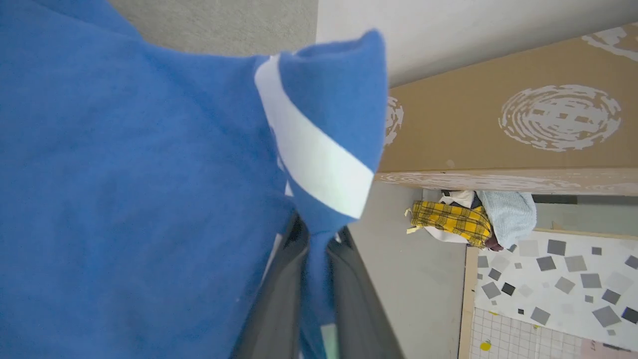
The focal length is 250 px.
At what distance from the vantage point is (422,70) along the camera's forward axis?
1.947 feet

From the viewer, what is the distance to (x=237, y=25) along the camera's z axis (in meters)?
0.19

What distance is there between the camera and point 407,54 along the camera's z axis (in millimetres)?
552

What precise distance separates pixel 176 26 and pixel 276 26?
90 mm

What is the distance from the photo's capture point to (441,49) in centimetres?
52.3

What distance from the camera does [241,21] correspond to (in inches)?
7.50

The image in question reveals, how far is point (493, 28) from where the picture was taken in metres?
0.45

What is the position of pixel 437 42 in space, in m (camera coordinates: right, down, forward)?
(0.247, -0.326, 0.509)

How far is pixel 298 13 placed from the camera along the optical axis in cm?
23.5

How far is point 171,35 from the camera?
0.502ft

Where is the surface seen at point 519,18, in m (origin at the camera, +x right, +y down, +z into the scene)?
(0.360, -0.325, 0.425)

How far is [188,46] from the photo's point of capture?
0.526 feet

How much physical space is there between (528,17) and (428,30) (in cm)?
16.9

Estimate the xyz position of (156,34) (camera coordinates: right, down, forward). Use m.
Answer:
(-0.101, -0.101, 0.147)
